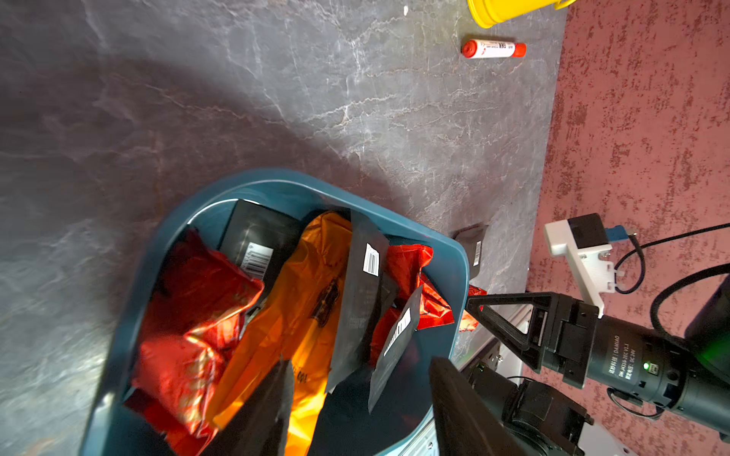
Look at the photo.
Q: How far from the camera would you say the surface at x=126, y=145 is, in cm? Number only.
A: 12.3
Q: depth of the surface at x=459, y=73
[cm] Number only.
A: 28.8
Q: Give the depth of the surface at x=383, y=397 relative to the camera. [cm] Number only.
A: 24.3
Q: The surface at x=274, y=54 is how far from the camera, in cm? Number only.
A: 15.9
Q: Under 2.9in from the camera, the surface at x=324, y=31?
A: no
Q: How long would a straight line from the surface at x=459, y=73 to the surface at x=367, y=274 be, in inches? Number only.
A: 9.8
